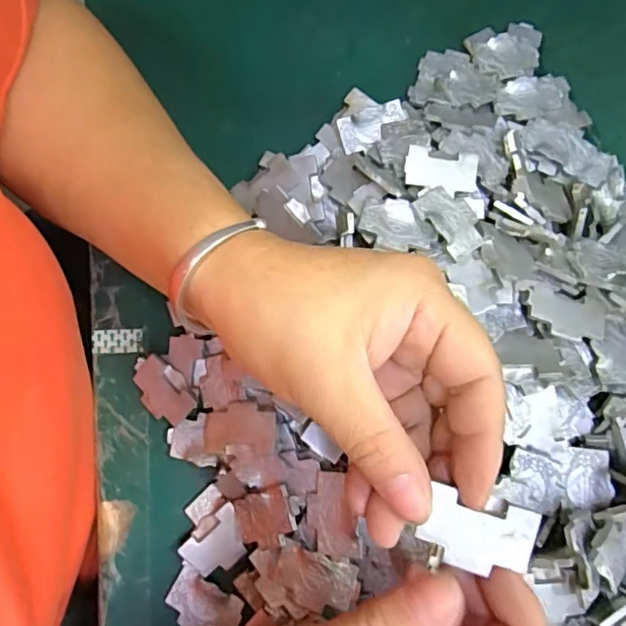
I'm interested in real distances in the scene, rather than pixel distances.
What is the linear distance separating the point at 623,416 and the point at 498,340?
6.5 cm

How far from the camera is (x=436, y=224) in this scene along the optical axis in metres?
0.26

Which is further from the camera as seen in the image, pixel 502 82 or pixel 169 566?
pixel 502 82

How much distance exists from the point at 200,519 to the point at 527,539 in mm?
158

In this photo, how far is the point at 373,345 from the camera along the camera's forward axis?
17.9cm

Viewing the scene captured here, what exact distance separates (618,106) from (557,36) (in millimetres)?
55

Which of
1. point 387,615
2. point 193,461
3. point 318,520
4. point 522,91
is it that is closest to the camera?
point 387,615

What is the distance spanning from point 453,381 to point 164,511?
0.17 meters

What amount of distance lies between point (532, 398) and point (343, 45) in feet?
0.73

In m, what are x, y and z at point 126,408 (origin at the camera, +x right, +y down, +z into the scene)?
(-0.099, 0.051, 0.280)

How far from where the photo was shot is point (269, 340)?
0.18 metres

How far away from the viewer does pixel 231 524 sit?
0.27m

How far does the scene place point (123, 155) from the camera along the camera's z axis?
0.22 m

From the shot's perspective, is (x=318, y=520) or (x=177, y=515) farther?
(x=177, y=515)

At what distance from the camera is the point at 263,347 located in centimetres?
17.8

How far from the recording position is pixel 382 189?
0.869 feet

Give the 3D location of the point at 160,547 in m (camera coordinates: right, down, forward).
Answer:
(-0.077, 0.118, 0.270)

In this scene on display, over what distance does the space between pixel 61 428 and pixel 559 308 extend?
231 millimetres

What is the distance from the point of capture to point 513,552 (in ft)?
0.59

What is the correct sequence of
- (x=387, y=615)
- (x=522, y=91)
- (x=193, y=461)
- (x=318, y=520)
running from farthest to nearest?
(x=522, y=91)
(x=193, y=461)
(x=318, y=520)
(x=387, y=615)

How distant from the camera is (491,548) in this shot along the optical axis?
0.18 meters

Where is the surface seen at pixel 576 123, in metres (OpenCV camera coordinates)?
(0.141, -0.103, 0.302)

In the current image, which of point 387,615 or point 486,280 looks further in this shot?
point 486,280
